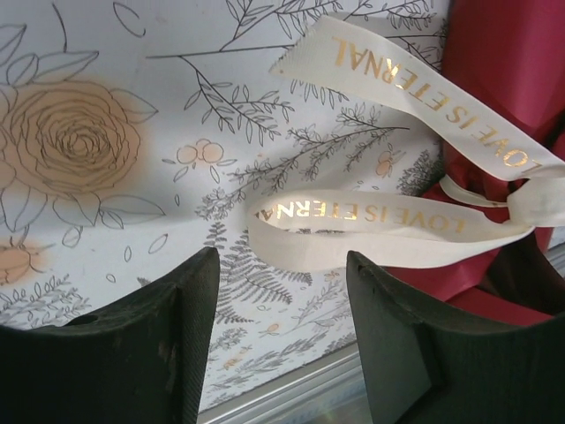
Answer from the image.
To slide the rose at column 73, row 143 horizontally in the image until it touches the cream ribbon at column 403, row 231, which way does the rose at column 73, row 143 move, left or right? right
If the two objects were actually the same size, which would look bigger in the image, the cream ribbon at column 403, row 231 or the rose at column 73, row 143? the rose
If the arm drove the camera straight at either of the cream ribbon at column 403, row 231 or the rose at column 73, row 143 at the same speed, which would leave less time to stop before impact? the rose
If the robot was trying to centre the cream ribbon at column 403, row 231, did its aim overshoot to the right? no
Between the rose at column 73, row 143 and the image centre, which has the larger pixel x-coordinate, the object or the centre? the centre
If pixel rows were numbered from the bottom of the photo upward, which of the rose at column 73, row 143 or the cream ribbon at column 403, row 231 would sit on a higher-numbered row? the rose
